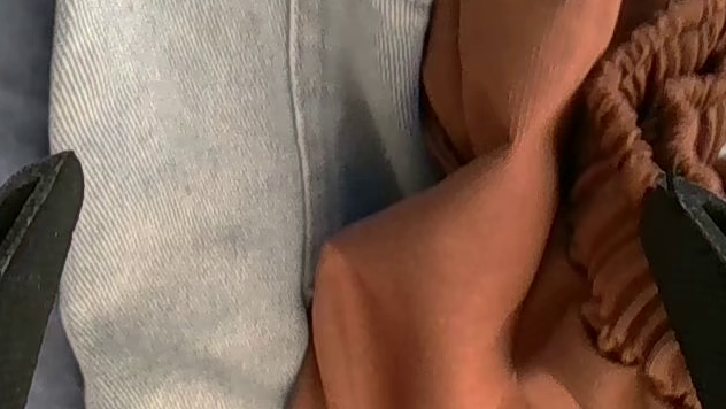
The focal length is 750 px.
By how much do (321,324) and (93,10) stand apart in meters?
0.114

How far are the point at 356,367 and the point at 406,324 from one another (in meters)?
0.027

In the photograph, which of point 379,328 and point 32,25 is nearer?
point 32,25

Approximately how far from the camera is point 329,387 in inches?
9.31

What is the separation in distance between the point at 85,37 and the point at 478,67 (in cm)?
9.6

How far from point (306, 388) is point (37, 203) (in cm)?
16.1

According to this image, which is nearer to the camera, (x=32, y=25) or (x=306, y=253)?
(x=32, y=25)

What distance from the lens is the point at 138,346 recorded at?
0.201 meters

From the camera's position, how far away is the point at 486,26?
189 mm

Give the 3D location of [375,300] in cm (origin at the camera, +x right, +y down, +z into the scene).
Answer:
(0.3, 2.8, 22.1)

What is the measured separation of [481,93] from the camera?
19.3 centimetres

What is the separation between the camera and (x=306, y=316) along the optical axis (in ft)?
0.784

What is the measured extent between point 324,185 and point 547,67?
0.074 metres

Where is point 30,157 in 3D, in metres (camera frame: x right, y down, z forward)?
(-0.081, -0.011, 0.173)

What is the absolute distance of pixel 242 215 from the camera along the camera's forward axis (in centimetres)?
21.1

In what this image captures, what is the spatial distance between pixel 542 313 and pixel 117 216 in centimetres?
12.8

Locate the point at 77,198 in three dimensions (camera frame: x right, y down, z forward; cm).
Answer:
(-4.6, -0.1, 11.6)

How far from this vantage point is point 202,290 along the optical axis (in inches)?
8.25

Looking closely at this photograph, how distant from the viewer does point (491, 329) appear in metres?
0.222

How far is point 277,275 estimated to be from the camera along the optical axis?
22.7 cm
